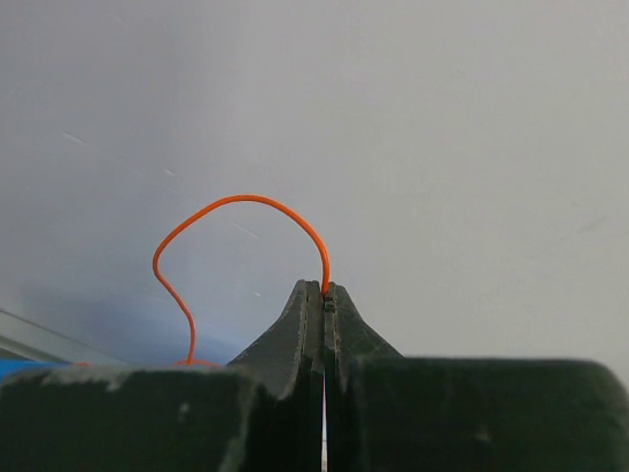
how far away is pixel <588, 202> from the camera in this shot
Seen from the camera, pixel <588, 202> lies at a depth of 0.269 meters.
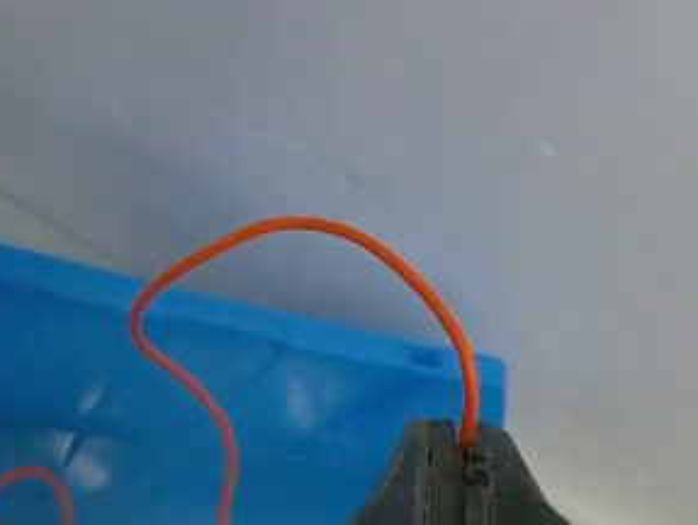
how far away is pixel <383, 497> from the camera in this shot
Seen from the camera, pixel <383, 497> lies at a depth of 0.111 meters.
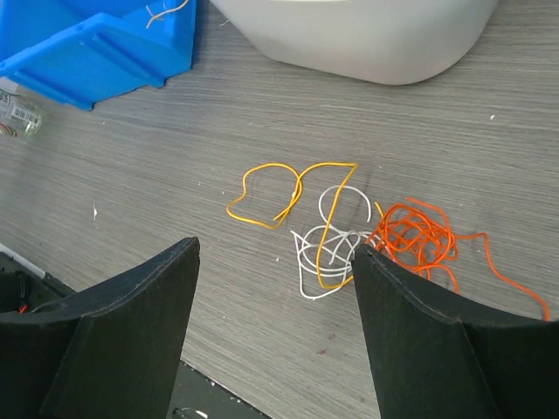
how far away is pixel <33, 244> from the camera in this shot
Seen from the camera, pixel <33, 244> lies at a depth of 0.479 meters.
